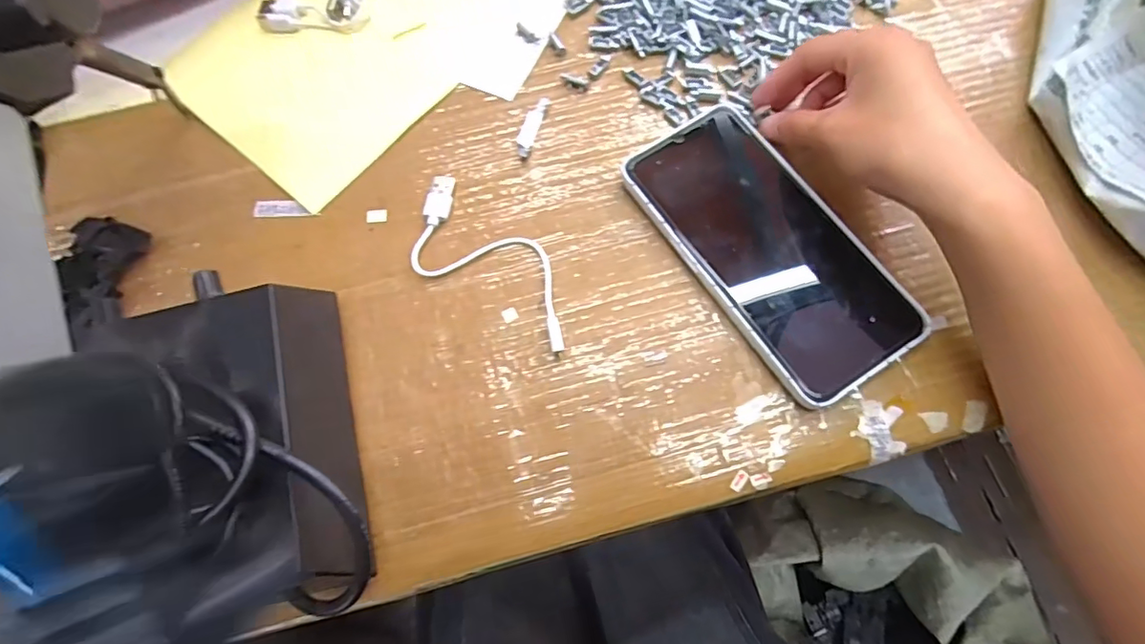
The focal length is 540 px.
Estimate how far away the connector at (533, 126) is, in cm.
32.1
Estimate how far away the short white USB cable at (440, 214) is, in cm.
28.9
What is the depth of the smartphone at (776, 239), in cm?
28.4
